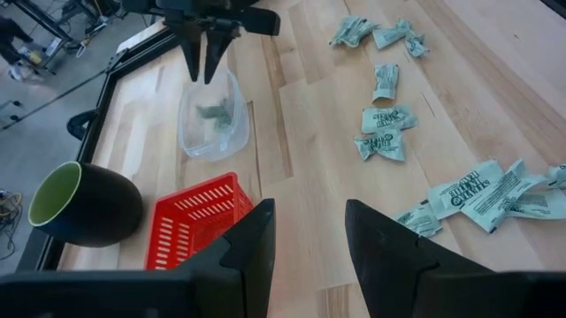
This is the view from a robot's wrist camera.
how far is the red basket at (195, 215) off the gripper line vertically in the hand cam
Round it.

12 centimetres down

What is the distance that the fingertips are from the cup at (85, 207)? Round it.

around 33 centimetres

Relative to the hand, does the red basket at (195, 215) fall on the left or right?

left

Moving forward 10 centimetres along where it's aimed, does the hand stay short of the red basket at (195, 215)?

yes

